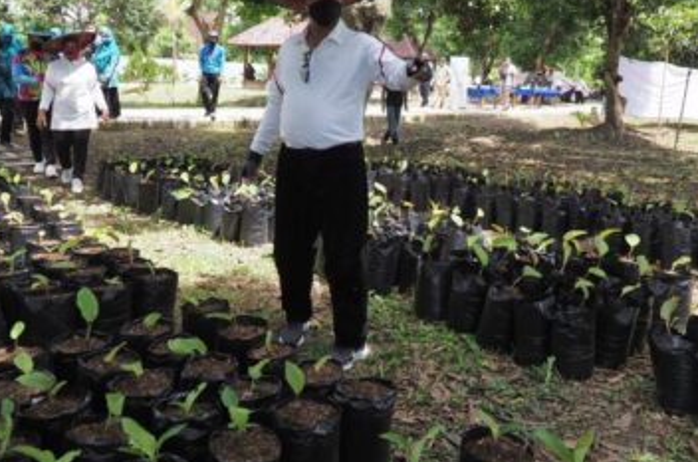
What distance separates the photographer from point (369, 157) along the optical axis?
1034 centimetres

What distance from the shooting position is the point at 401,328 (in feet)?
13.9

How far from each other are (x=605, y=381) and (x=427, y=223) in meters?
2.18

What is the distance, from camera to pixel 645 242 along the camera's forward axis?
5660 mm

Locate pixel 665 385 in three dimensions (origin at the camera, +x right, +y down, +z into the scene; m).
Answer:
(1.56, 0.75, 3.38)

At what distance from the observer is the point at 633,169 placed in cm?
1022

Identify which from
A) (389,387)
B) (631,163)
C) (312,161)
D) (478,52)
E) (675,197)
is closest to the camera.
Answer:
(389,387)

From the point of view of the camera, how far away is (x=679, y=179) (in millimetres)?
9381

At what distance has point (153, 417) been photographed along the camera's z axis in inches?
98.1

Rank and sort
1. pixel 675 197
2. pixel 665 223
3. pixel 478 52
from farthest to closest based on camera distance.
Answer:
pixel 478 52 > pixel 675 197 > pixel 665 223

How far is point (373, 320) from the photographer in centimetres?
433

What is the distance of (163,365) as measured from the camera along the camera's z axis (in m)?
3.00

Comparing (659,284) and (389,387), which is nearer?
(389,387)

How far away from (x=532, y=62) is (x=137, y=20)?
21149 mm

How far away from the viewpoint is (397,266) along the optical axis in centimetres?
482

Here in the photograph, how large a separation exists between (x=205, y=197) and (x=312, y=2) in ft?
11.1

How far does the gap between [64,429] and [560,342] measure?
2458mm

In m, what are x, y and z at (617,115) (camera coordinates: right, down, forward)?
(5.85, -2.53, 14.28)

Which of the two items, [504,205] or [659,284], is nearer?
[659,284]

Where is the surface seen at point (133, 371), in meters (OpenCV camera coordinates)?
(-0.87, 0.56, 2.78)

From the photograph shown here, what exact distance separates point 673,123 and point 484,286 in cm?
1790

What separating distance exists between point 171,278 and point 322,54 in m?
1.66

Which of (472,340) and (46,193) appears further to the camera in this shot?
(46,193)
